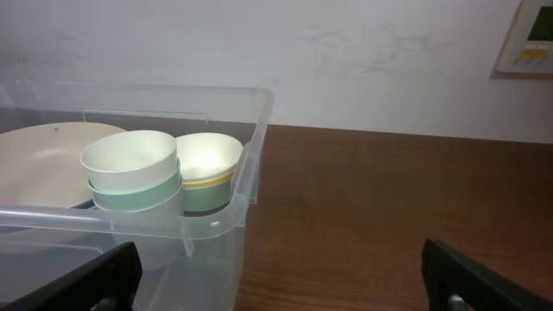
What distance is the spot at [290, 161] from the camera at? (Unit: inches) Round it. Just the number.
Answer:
19
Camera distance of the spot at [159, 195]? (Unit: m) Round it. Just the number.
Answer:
0.24
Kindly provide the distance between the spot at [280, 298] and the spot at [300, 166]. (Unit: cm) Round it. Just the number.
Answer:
25
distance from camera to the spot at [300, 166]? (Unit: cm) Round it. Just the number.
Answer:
48
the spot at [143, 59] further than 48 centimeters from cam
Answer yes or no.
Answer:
Yes.
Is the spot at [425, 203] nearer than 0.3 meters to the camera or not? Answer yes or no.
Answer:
No.
